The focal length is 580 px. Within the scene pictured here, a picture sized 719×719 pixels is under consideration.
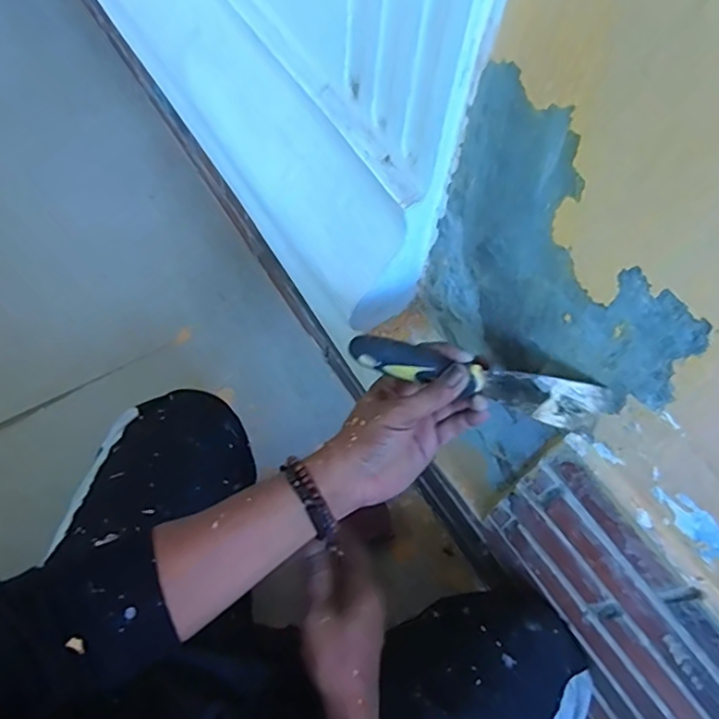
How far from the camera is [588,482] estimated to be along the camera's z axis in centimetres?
45.9

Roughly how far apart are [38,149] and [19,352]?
464mm

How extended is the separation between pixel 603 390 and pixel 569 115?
0.609 feet

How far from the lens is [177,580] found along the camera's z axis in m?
0.392

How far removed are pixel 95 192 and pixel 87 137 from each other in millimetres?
146

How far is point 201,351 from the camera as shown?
0.949m

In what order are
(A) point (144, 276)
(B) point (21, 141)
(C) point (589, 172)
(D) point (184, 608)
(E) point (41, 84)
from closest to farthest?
(C) point (589, 172)
(D) point (184, 608)
(A) point (144, 276)
(B) point (21, 141)
(E) point (41, 84)

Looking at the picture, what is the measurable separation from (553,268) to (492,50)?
14.6cm

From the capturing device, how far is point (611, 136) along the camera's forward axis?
314mm

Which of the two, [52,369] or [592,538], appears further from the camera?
[52,369]

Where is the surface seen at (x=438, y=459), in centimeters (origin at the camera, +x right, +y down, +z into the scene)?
(10.0, 12.7, 72.9)

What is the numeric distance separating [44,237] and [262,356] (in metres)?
0.507

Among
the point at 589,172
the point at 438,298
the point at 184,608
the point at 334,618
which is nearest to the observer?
the point at 589,172

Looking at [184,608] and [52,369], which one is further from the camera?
[52,369]

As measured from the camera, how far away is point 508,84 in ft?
1.201

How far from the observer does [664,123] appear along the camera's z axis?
28.7cm

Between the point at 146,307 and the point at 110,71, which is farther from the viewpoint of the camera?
the point at 110,71

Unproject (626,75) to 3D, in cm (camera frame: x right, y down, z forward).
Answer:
(13.6, -14.5, 29.4)

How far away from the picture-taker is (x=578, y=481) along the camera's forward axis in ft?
1.538

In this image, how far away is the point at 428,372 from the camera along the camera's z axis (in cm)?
45.1

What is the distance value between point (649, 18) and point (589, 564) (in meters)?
0.428

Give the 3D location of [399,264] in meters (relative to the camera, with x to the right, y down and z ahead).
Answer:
(0.037, -0.088, 0.536)

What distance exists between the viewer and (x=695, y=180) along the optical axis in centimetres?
28.6
